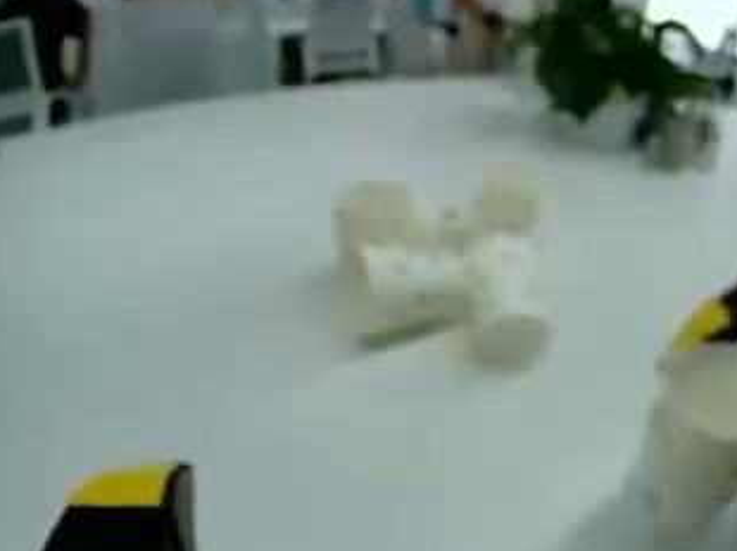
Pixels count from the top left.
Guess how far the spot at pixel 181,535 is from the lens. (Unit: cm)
8.9 cm

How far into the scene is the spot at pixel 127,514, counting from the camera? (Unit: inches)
3.2 in

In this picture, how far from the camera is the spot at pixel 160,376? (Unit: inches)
13.9 in

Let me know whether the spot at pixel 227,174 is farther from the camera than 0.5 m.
yep

